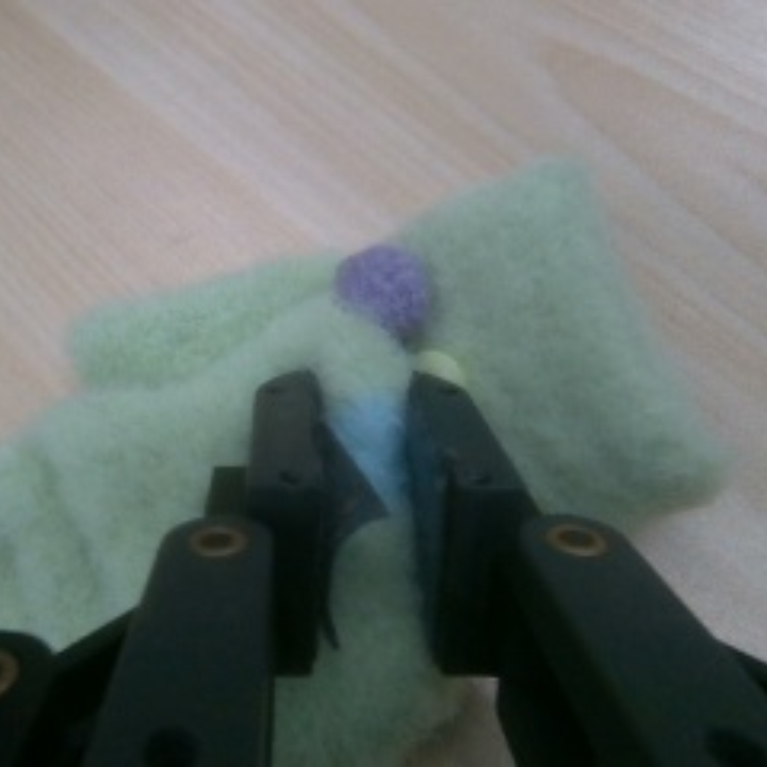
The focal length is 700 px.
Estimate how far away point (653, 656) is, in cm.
5.2
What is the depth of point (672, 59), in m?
0.141
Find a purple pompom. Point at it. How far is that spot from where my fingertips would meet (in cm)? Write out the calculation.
Where the fingertips would meet: pixel (344, 423), depth ≈ 11.2 cm
Purple pompom: pixel (385, 286), depth ≈ 9.7 cm
Forward = object depth - fingertip depth = 9.7 - 11.2 = -1.5 cm
Right of the fingertips ≈ 0.4 cm
Down from the fingertips ≈ -2.0 cm
Straight-line distance = √(forward² + right² + down²) = √((-1.5)² + 0.4² + (-2.0)²) = 2.5 cm
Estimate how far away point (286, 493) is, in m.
0.072
